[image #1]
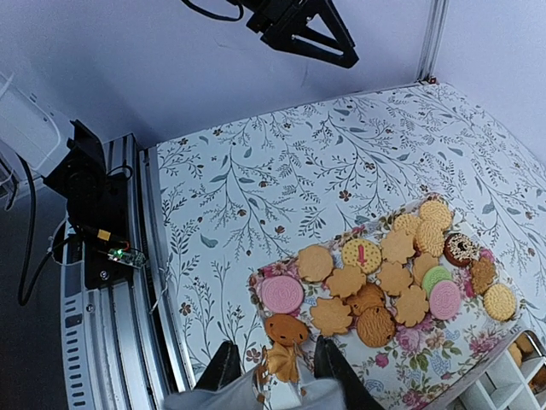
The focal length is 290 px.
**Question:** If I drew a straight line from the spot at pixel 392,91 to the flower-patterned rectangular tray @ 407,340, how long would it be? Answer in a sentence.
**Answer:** The 3D distance between the spot at pixel 392,91 and the flower-patterned rectangular tray @ 407,340 comes to 0.512 m.

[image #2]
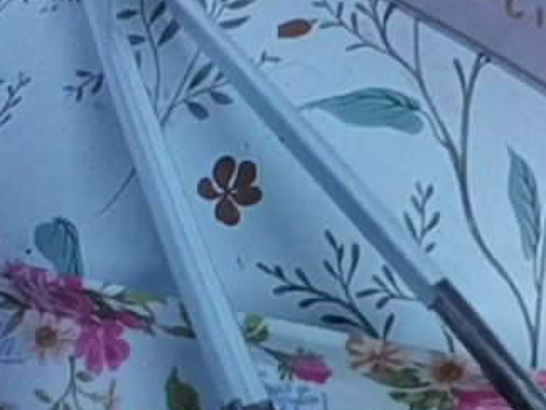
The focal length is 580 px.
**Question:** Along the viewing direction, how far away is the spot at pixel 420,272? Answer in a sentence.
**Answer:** Along the camera's viewing axis, the spot at pixel 420,272 is 0.111 m out.

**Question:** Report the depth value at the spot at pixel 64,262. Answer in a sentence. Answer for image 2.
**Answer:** Seen from the camera, the spot at pixel 64,262 lies at a depth of 0.148 m.

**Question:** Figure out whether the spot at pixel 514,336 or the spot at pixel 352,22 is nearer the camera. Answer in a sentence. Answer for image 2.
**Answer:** Out of the spot at pixel 352,22 and the spot at pixel 514,336, closest to the camera is the spot at pixel 514,336.

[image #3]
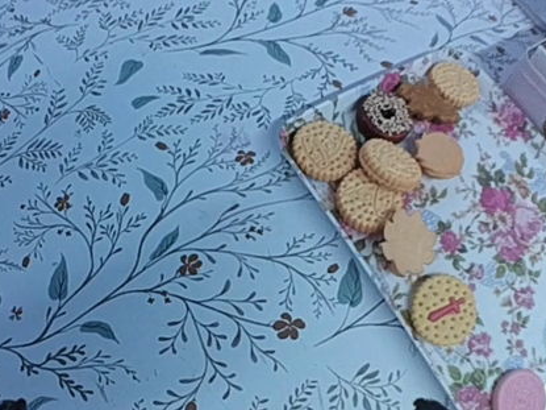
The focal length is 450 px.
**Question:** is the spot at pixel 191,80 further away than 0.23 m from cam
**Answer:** yes

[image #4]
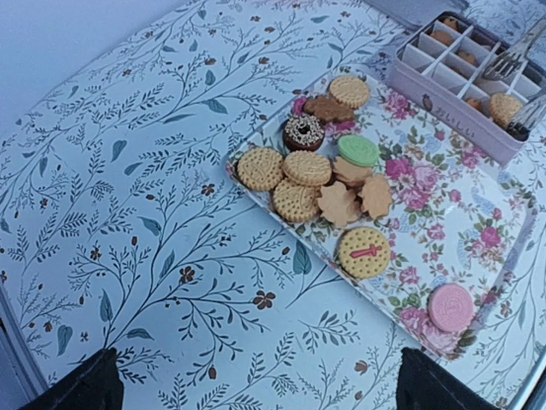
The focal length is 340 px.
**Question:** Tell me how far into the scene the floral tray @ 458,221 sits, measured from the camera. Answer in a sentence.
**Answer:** Seen from the camera, the floral tray @ 458,221 lies at a depth of 0.306 m.

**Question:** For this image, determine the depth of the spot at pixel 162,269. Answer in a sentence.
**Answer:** The distance from the camera to the spot at pixel 162,269 is 0.306 m.

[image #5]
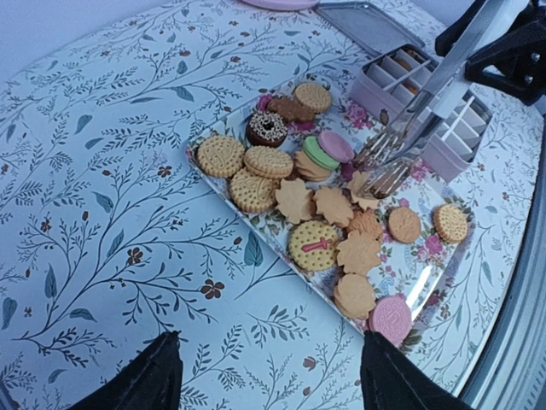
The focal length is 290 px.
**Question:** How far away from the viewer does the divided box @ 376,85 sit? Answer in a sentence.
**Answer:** The distance between the lens and the divided box @ 376,85 is 0.310 m.

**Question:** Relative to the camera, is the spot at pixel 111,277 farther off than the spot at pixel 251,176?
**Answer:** no

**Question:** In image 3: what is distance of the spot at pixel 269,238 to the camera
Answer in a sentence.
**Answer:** Relative to the camera, the spot at pixel 269,238 sits at a depth of 0.302 m.

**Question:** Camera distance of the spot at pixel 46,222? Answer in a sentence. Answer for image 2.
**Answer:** The camera sees the spot at pixel 46,222 at a depth of 0.151 m.

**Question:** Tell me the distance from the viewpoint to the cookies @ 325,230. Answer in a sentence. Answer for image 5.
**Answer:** The estimated depth of the cookies @ 325,230 from the camera is 0.264 m.

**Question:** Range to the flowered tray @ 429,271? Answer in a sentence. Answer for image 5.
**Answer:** The estimated depth of the flowered tray @ 429,271 from the camera is 0.270 m.

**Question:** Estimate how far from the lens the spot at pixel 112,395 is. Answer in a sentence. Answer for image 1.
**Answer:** In camera coordinates, the spot at pixel 112,395 has a depth of 0.231 m.

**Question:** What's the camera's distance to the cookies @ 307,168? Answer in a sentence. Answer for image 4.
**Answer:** The camera is separated from the cookies @ 307,168 by 0.316 m.

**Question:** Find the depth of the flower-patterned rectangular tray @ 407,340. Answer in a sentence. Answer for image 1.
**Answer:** The estimated depth of the flower-patterned rectangular tray @ 407,340 from the camera is 0.259 m.

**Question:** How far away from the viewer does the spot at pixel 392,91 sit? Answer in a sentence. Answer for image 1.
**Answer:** The spot at pixel 392,91 has a depth from the camera of 0.571 m.

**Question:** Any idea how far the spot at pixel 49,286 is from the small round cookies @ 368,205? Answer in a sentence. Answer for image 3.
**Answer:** The distance separating the spot at pixel 49,286 and the small round cookies @ 368,205 is roughly 0.223 m.

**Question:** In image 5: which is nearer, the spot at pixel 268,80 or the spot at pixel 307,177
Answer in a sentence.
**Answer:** When the spot at pixel 268,80 and the spot at pixel 307,177 are compared by distance to the camera, the closer is the spot at pixel 307,177.

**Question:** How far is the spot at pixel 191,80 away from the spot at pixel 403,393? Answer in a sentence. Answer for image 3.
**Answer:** From the spot at pixel 191,80 to the spot at pixel 403,393 it is 0.285 m.

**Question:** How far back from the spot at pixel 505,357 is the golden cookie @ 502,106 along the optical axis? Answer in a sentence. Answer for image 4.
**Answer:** From the viewpoint, the golden cookie @ 502,106 is farther than the spot at pixel 505,357 by approximately 0.049 m.

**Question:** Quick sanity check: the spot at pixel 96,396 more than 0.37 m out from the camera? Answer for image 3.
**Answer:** no

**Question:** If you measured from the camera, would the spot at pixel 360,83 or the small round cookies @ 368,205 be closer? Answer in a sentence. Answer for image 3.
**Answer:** Looking at the spot at pixel 360,83 and the small round cookies @ 368,205, what sits nearer the lens is the small round cookies @ 368,205.

